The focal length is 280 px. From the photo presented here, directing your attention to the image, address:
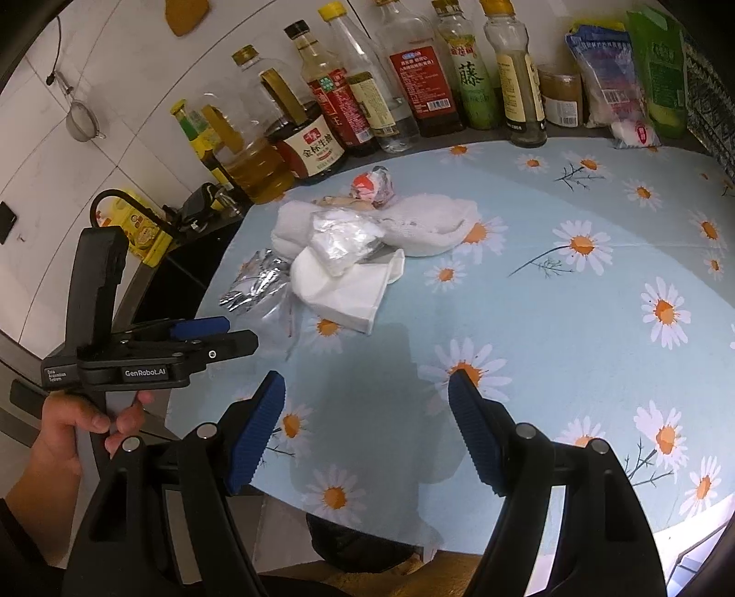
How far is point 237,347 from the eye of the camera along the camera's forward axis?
0.183 meters

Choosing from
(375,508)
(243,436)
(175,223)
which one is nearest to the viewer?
(243,436)

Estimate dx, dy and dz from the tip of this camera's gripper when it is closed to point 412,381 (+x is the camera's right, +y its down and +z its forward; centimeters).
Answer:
(3.4, 2.0, 7.3)

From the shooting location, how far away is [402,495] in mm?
161

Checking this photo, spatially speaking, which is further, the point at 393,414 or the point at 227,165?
the point at 227,165

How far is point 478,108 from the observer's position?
29.3 cm

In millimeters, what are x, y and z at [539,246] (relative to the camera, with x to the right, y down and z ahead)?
(152, -50, 206)

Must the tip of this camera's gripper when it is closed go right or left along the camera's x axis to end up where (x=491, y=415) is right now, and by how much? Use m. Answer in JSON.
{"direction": "right", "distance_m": 0.042}

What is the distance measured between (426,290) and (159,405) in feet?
1.378

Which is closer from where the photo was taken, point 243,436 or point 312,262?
point 243,436

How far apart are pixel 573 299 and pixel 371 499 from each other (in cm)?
21.0

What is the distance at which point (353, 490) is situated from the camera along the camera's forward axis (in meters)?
0.176

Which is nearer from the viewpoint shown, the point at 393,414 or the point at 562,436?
the point at 562,436

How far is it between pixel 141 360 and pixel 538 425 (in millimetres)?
246

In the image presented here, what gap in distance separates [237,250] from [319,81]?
0.292 meters

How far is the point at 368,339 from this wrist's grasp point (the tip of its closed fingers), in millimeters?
108

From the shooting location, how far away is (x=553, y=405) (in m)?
0.147

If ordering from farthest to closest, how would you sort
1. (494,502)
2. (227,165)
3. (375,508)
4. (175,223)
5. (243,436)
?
(175,223) > (227,165) > (375,508) > (494,502) > (243,436)

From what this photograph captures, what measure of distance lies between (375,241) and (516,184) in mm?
174

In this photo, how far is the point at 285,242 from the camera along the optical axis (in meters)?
0.265

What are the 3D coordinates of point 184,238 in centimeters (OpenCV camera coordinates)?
(-47.9, -17.7, 63.0)

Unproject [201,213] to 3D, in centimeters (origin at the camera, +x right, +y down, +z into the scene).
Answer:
(-40.5, -22.6, 59.2)

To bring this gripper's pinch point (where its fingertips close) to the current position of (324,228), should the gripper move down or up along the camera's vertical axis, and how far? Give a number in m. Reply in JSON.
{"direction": "up", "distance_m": 0.094}

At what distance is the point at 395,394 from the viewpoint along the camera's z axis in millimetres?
203

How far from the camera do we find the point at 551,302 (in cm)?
18.1

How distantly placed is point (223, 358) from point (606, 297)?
0.286 m

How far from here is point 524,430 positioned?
72 mm
